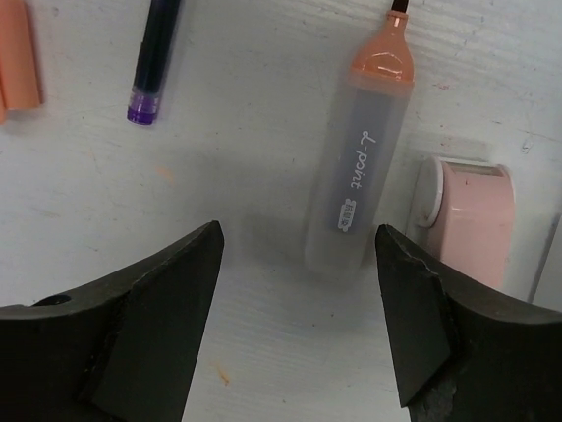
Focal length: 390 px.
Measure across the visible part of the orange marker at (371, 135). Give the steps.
True span ≈ 2.5 cm
Edges: (331, 124), (395, 143)
Span in the image = √((395 - 331)² + (143 - 124)²) = 67 px
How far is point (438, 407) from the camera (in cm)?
8.2
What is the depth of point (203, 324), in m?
0.127
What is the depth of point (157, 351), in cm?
8.9
